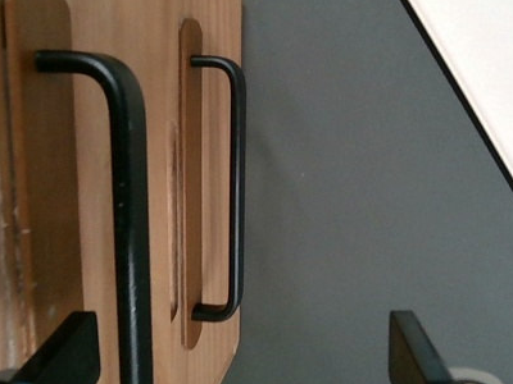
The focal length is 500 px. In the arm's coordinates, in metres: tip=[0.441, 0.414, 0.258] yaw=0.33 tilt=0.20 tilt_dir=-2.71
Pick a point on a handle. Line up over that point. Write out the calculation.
Handle: pixel (204, 311)
Going straight down, the gripper lands at: (323, 165)
Error right in the image ≈ -0.063 m
Error up in the image ≈ -0.073 m
Image right, in the arm's axes = (cos(yaw), sin(yaw)) = (cos(0.33), sin(0.33)) = (0.946, 0.324)
Image up, in the arm's axes = (-sin(yaw), cos(yaw)) = (-0.324, 0.946)
Move = error right · image right + error up · image up = -0.063 · (0.946, 0.324) + (-0.073) · (-0.324, 0.946) = (-0.036, -0.089) m
Goal = tip + move = (0.441, 0.414) + (-0.036, -0.089) = (0.405, 0.325) m
Length of the move = √((-0.036)² + (-0.089)²) = 0.096 m
Lined up already (within 0.02 m)? 0.096 ≥ 0.02, so no
